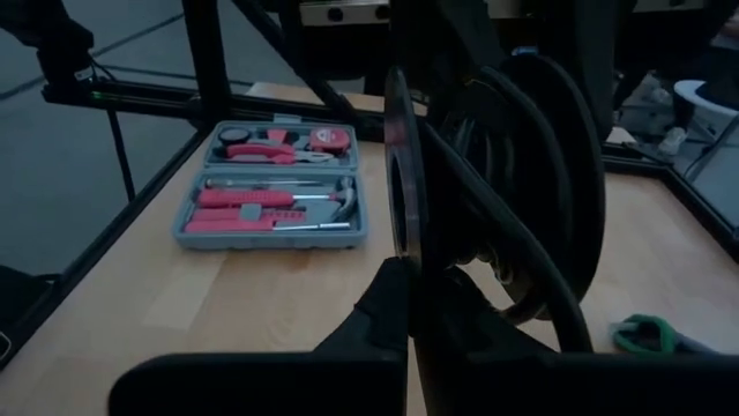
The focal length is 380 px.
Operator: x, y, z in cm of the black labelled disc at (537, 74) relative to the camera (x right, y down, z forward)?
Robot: (4.7, -3.9, 10.7)
